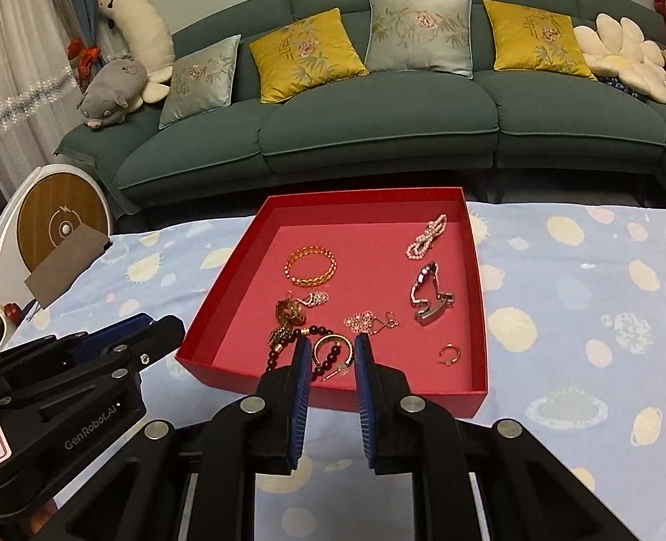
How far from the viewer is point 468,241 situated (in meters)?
0.29

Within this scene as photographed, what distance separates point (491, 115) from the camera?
72.2cm

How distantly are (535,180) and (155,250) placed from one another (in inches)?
48.45

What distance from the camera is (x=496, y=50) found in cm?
88.4

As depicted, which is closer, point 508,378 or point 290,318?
point 508,378

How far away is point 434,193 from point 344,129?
57.7cm

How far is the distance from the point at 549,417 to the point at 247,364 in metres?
0.26

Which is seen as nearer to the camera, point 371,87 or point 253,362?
point 253,362

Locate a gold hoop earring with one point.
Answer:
(351, 346)

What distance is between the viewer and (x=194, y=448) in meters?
0.06

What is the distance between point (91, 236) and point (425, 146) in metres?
0.86

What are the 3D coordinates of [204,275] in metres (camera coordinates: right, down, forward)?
(-0.164, 0.008, 0.386)

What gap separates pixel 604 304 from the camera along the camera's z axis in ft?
0.75

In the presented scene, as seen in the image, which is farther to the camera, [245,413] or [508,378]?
[508,378]

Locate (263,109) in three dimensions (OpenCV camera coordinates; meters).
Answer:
(-0.247, -0.565, 1.004)

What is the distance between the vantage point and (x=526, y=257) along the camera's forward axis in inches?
11.65

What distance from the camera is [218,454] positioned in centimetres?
5.8

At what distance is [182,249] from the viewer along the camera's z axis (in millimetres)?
439
